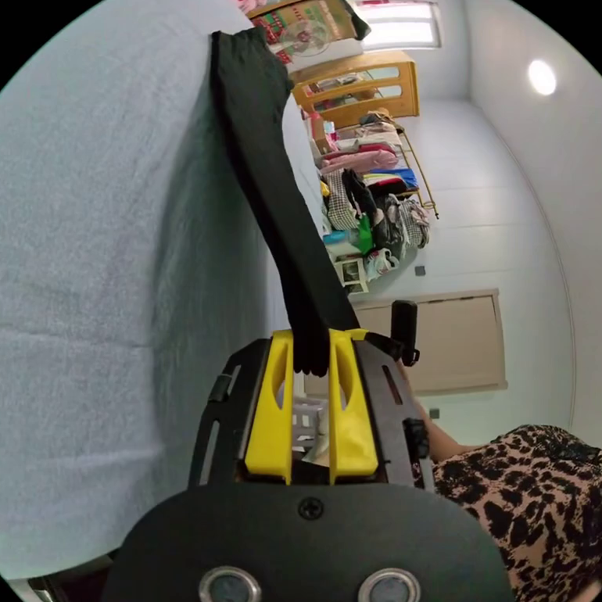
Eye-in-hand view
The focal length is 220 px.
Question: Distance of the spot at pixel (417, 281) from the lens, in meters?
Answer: 2.599 m

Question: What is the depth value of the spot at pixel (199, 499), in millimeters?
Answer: 39 mm

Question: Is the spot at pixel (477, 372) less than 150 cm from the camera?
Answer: no

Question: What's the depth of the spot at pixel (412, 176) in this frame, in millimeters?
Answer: 2404 mm

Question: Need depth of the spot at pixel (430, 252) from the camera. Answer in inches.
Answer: 101.9 in

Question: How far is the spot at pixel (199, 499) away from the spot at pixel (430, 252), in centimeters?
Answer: 315.7 cm

